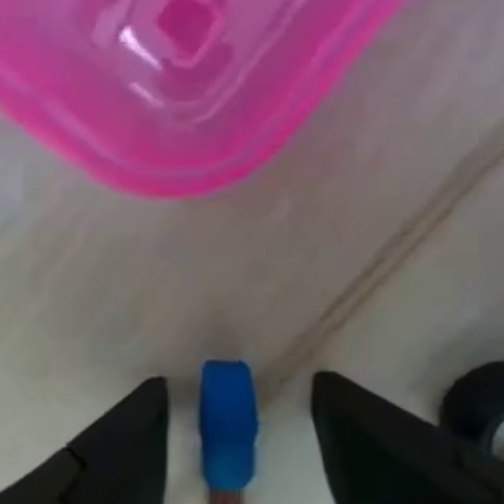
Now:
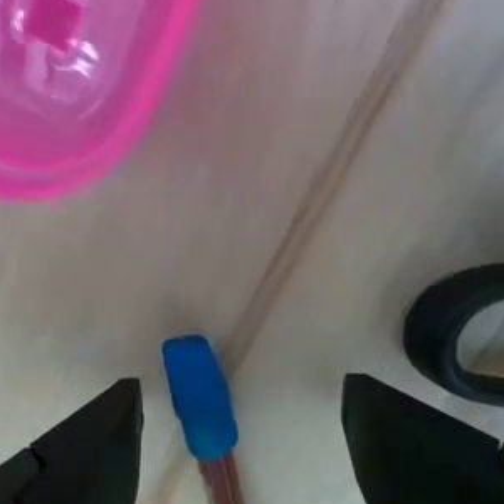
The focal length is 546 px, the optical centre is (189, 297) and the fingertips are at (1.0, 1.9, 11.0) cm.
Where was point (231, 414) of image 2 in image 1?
[253, 448]
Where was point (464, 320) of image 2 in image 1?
out of view
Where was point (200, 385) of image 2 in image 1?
[232, 411]
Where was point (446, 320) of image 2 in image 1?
[488, 406]
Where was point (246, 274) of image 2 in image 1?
[298, 310]
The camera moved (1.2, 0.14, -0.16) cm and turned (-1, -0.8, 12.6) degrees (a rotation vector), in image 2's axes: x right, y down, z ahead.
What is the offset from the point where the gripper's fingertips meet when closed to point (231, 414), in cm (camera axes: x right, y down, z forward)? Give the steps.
Same point in image 1: (253, 448)
Lens distortion: small
With the camera's turn undone = (253, 448) rotated by (1, 0.8, -12.6) degrees = (291, 420)
Parallax in x = 291 - 231 = 60 px
Pixels from centre = 291 - 189 = 102 px
Depth = (focal length * move right - pixels from centre * move ahead) / parallax = (546 * 1.2 - 102 * (-0.16)) / 60 = (655.2 - (-16.32)) / 60 = 671.52 / 60 = 11.2 cm
Right of the camera = (x - centre x) * depth / focal length = (231 - 189) * 11.2 / 546 = 0.9 cm
Down from the camera = (y - centre y) * depth / focal length = (414 - 297) * 11.2 / 546 = 2.4 cm
From the fingertips = (right, down, depth) - fingertips = (0.9, 2.4, 11.2) - (1.0, 1.9, 11.0) = (-0.1, 0.5, 0.2) cm
Between the fingers? yes
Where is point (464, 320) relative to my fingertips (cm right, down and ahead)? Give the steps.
Same point in image 1: out of view, so can't triangulate
Estimated depth ≈ 10.1 cm
Right of the camera = (x - centre x) * depth / focal length = (464 - 189) * 10.1 / 546 = 5.1 cm
Down from the camera = (y - centre y) * depth / focal length = (320 - 297) * 10.1 / 546 = 0.4 cm
From the fingertips = (right, down, depth) - fingertips = (5.1, 0.4, 10.1) - (1.0, 1.9, 11.0) = (4.1, -1.5, -0.9) cm
Between the fingers? maybe
